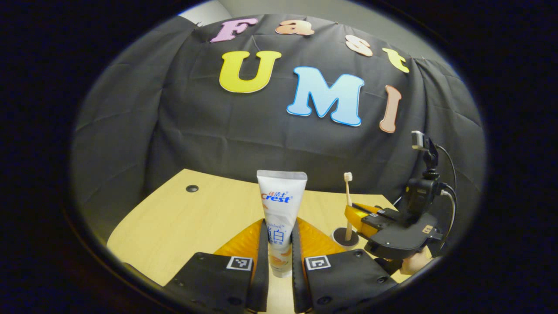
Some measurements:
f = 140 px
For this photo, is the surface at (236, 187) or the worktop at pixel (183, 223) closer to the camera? the worktop at pixel (183, 223)
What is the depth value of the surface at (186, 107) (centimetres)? approx. 67.1 centimetres
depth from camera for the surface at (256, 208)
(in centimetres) approx. 49.5 centimetres
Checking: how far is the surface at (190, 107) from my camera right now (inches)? approx. 26.5 inches
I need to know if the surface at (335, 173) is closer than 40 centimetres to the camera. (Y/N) N
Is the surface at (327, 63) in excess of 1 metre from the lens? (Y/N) N
